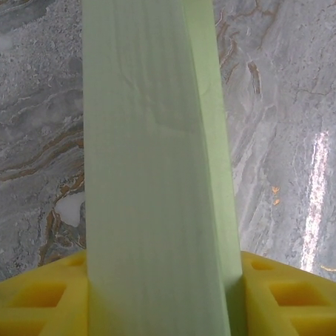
by how far is the paper box near 146,129 above or below the gripper axis in the wrist cam image
Answer in a sentence. -> In end-effector coordinates, the vertical delta from the gripper's pointing axis to the paper box near 146,129 is 1.9 inches up.
What's the z-distance of the paper box near 146,129 from the camera? Tell me briefly. -> The depth of the paper box near 146,129 is 2.9 inches.
